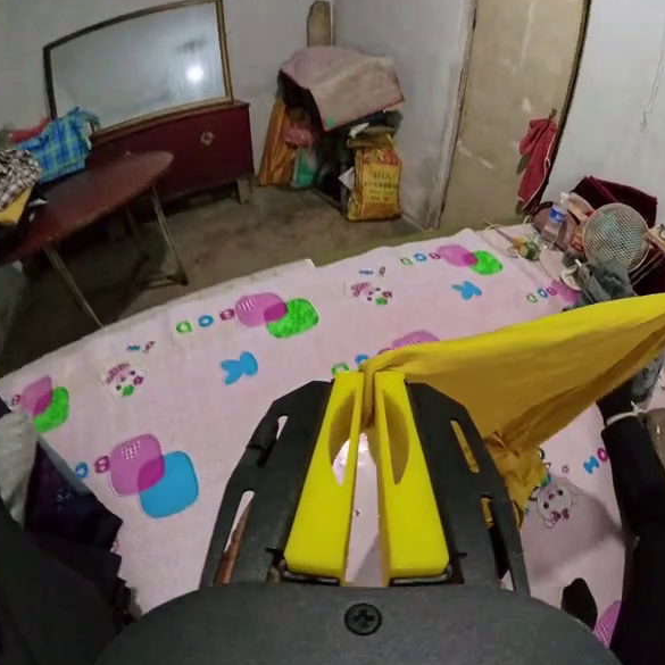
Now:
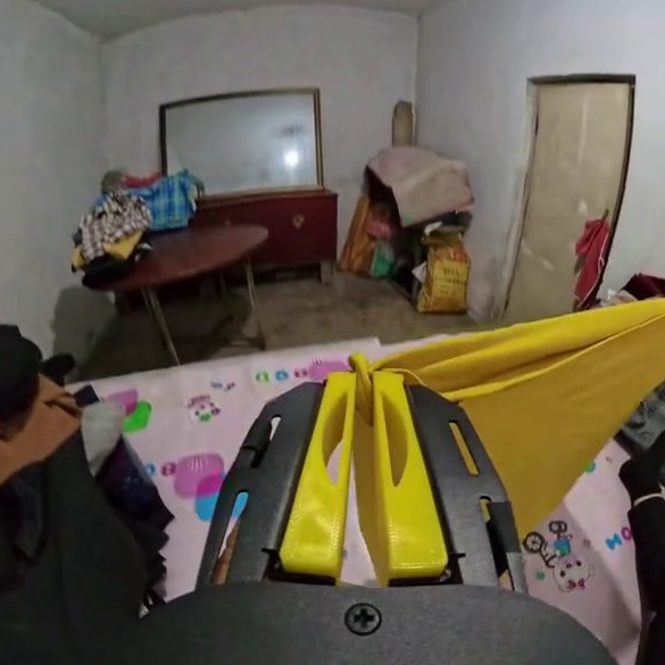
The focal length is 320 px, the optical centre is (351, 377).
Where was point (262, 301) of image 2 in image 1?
[177, 234]
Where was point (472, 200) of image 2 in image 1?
[401, 99]
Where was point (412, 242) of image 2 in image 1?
[336, 147]
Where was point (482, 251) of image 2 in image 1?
[414, 152]
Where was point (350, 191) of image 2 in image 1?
[263, 99]
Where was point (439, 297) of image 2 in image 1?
[370, 203]
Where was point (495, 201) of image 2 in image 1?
[427, 99]
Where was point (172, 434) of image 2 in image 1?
[97, 420]
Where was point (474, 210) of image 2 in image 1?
[404, 110]
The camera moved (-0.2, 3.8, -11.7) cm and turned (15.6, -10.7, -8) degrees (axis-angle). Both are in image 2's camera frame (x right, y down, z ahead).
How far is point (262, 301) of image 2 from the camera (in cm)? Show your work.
In image 1: (177, 234)
Lens distortion: too large to triangulate
Estimated depth ≈ 279.2 cm
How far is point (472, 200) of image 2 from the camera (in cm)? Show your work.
In image 1: (401, 99)
Lens distortion: too large to triangulate
Estimated depth ≈ 214.9 cm
